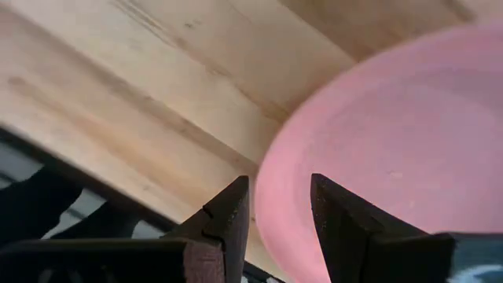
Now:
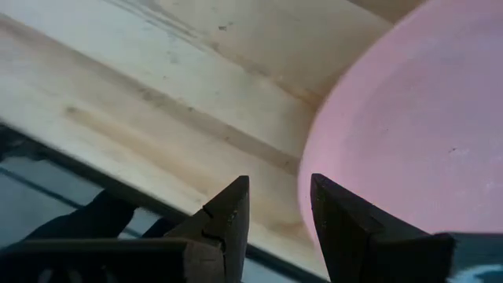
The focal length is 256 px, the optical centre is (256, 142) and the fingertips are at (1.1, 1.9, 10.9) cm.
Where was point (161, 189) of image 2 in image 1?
[109, 173]
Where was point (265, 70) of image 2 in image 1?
[227, 72]
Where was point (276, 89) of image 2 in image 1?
[237, 93]
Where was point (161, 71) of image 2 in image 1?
[121, 57]
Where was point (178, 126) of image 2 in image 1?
[133, 113]
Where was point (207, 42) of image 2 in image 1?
[172, 36]
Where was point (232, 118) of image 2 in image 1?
[189, 112]
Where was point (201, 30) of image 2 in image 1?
[166, 23]
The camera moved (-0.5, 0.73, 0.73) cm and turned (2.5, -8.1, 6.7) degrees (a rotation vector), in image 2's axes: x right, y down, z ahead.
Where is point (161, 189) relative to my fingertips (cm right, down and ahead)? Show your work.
In image 1: (109, 173)
Lens distortion: small
With the camera's turn undone = (109, 173) rotated by (-2.5, 8.1, -6.7) degrees = (158, 196)
Disparity in y = 196 - 189 = 7 px, too small to triangulate
Estimated depth ~ 20.8 cm
Right of the camera = (x - centre x) * depth / focal length = (161 - 256) * 20.8 / 256 = -7.7 cm
Down from the camera = (y - centre y) * depth / focal length = (189 - 142) * 20.8 / 256 = 3.8 cm
From the fingertips = (right, down, depth) - fingertips = (-7.7, 3.8, 20.8) - (1.1, 1.9, 10.9) = (-8.8, 1.9, 9.9) cm
Between the fingers? no
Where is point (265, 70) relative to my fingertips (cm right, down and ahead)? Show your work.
In image 1: (227, 72)
Lens distortion: small
With the camera's turn undone = (227, 72) rotated by (-2.5, 8.1, -6.7) degrees = (256, 86)
Disparity in y = 86 - 70 = 16 px
Pixels from centre = 86 - 142 = -56 px
Depth = (focal length * move down - pixels from centre * move ahead) / disparity = (256 * 0.73 - (-56) * 0.73) / 16 = (186.88 - (-40.88)) / 16 = 227.76 / 16 = 14.2 cm
Right of the camera = (x - centre x) * depth / focal length = (265 - 256) * 14.2 / 256 = 0.5 cm
Down from the camera = (y - centre y) * depth / focal length = (70 - 142) * 14.2 / 256 = -4.0 cm
From the fingertips = (right, down, depth) - fingertips = (0.5, -4.0, 14.2) - (1.1, 1.9, 10.9) = (-0.6, -5.9, 3.3) cm
Between the fingers? no
